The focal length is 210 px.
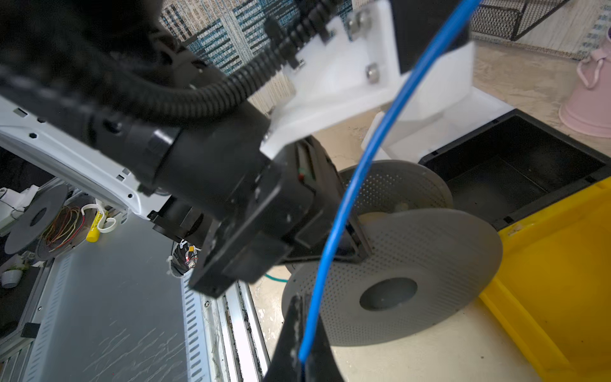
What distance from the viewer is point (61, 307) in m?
0.52

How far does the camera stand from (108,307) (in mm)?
466

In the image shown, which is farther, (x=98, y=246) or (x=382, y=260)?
(x=98, y=246)

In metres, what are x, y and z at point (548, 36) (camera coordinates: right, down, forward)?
(0.501, -0.290, 0.437)

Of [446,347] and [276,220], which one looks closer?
[276,220]

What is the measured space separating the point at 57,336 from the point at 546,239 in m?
0.90

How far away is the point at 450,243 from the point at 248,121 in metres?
0.16

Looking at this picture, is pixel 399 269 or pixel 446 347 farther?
pixel 446 347

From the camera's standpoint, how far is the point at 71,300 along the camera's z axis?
52.0 cm

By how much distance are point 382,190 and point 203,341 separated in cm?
36.8

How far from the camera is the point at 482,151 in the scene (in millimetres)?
333

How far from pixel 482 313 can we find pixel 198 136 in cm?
34.8

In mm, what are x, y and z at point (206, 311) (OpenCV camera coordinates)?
(-171, 206, 384)

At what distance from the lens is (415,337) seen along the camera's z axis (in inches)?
10.50

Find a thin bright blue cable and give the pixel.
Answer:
(350,194)

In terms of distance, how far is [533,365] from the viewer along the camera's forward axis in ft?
0.67

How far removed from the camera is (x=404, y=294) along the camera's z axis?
0.643 ft

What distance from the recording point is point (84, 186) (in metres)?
0.28
